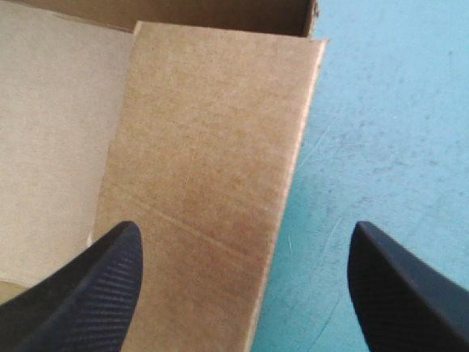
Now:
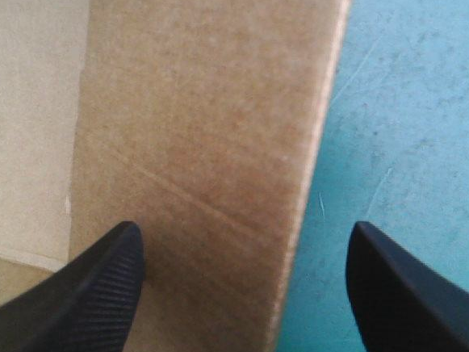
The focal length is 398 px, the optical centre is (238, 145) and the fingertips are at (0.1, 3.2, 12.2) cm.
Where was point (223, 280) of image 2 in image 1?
[221, 288]
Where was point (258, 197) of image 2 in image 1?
[248, 233]
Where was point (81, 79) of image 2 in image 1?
[111, 146]
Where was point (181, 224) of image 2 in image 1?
[191, 252]
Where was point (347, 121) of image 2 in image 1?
[309, 181]
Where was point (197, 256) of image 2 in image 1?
[202, 273]
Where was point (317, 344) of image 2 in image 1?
out of view
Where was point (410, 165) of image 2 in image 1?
[354, 215]
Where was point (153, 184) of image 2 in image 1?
[170, 224]
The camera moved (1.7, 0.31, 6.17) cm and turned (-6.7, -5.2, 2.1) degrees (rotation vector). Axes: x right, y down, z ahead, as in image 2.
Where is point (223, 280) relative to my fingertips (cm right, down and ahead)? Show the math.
In image 1: (221, 288)
Lens distortion: small
With the camera's turn undone = (221, 288) rotated by (6.7, 5.2, -2.1) degrees = (261, 237)
Parallax in y = 237 - 280 = -43 px
Pixels from centre = 237 - 145 = 92 px
Depth = (focal length × move down - pixels from centre × move ahead) / parallax = (398 × 0.31 - 92 × 6.17) / (-43) = (123.38 - 567.64) / (-43) = -444.26 / (-43) = 10.3 cm
Right of the camera = (x - centre x) × depth / focal length = (223 - 238) × 10.3 / 398 = -0.4 cm
Down from the camera = (y - centre y) × depth / focal length = (280 - 145) × 10.3 / 398 = 3.5 cm
From the fingertips = (right, down, depth) - fingertips = (-0.4, 3.5, 10.3) - (0.1, 3.2, 12.2) = (-0.5, 0.3, -1.9) cm
Between the fingers? yes
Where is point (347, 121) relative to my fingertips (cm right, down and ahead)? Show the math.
In image 1: (309, 181)
Lens distortion: small, but there's too little parallax to triangulate reliably
Depth ≈ 19.3 cm
Right of the camera = (x - centre x) × depth / focal length = (347 - 238) × 19.3 / 398 = 5.3 cm
Down from the camera = (y - centre y) × depth / focal length = (121 - 145) × 19.3 / 398 = -1.2 cm
From the fingertips = (right, down, depth) - fingertips = (5.3, -1.2, 19.3) - (0.1, 3.2, 12.2) = (5.2, -4.4, 7.1) cm
Between the fingers? no
